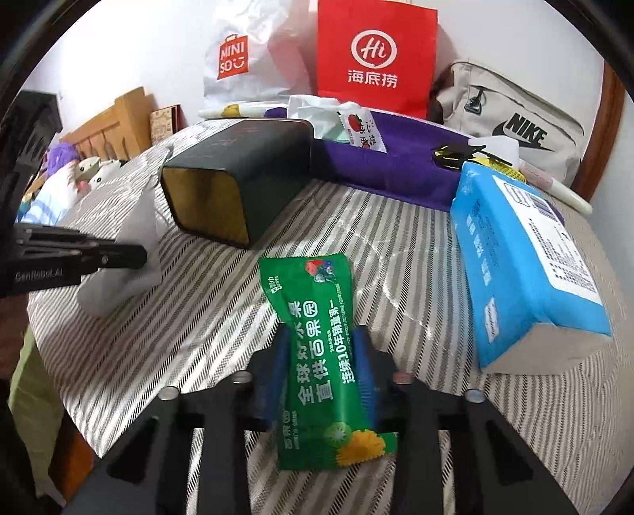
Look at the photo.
Q: what is distance of the green snack packet at (323, 357) to the camera
(in millimetres) Number only.
A: 113
Q: Estimate depth: the point at (427, 396). (in millimetres) Number only.
A: 66
Q: Which one's nearer, the point at (409, 364) or the point at (157, 128)?
A: point at (409, 364)
Q: I'd like the distance from the camera to the point at (196, 103). (in millimetres) Number only.
A: 583
Q: How much distance separates the camera from the point at (232, 308) (millimetres)? Number only.
A: 137
Q: Depth of the point at (230, 201) from the viewer (millimetres)? Number only.
A: 139
Q: In the actual world, the green snack packet at (323, 357) is how far from the point at (427, 396) (millimetres)? Number only.
A: 58
